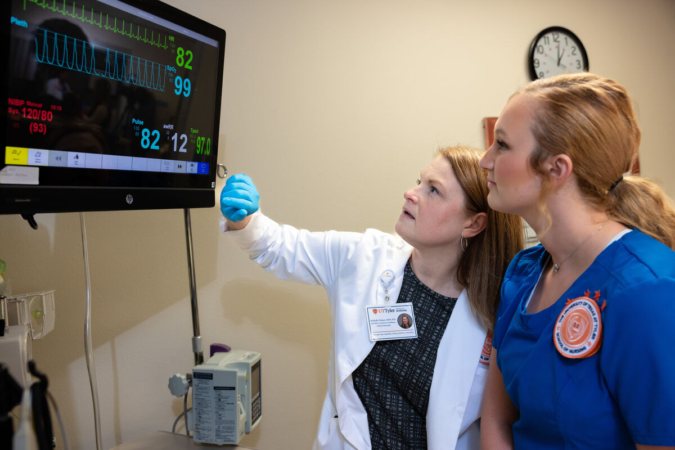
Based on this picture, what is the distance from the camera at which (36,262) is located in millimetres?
1506

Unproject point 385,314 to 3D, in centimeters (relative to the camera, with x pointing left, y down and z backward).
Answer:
(-14, 25, -141)

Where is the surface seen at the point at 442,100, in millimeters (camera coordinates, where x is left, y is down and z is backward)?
(-450, -529, -2107)

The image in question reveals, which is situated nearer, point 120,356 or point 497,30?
point 120,356

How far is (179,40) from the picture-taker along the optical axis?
4.06ft

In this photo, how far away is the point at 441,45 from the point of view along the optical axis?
2.09m

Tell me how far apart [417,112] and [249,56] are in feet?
2.36

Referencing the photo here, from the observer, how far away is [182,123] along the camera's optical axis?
4.20 ft

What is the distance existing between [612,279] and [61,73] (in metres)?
1.12

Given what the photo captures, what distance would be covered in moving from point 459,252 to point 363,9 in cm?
108

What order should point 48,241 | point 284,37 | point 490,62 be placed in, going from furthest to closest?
point 490,62 → point 284,37 → point 48,241

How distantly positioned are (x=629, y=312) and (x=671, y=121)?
7.35 feet

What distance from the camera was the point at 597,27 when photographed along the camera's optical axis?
2361 millimetres

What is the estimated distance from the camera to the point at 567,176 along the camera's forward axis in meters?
0.97

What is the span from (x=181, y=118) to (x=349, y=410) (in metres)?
0.91

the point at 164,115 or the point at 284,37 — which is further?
the point at 284,37

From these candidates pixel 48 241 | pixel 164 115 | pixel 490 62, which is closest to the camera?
pixel 164 115

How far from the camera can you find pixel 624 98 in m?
0.99

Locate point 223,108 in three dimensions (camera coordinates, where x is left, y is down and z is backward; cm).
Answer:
(41, -42, -179)

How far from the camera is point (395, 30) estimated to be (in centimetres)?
201

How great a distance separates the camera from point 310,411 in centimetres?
195

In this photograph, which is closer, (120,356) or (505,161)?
(505,161)

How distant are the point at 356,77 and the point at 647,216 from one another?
1.25 metres
